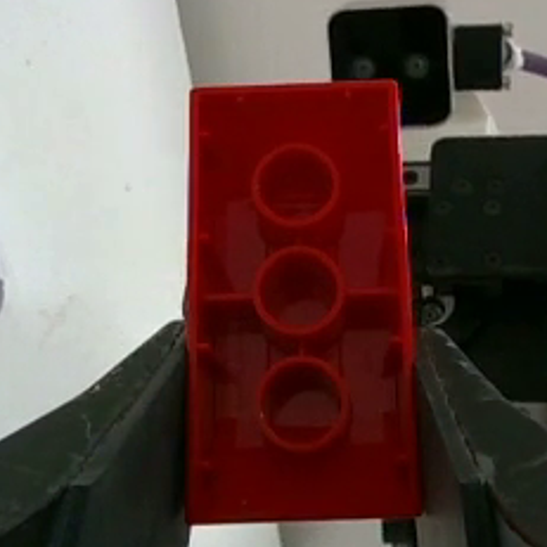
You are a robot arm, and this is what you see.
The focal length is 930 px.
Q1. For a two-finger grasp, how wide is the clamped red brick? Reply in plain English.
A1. About 1.3 inches across.

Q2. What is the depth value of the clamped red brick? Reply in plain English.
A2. Looks like 5.4 inches.

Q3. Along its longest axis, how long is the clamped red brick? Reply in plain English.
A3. around 2.6 inches

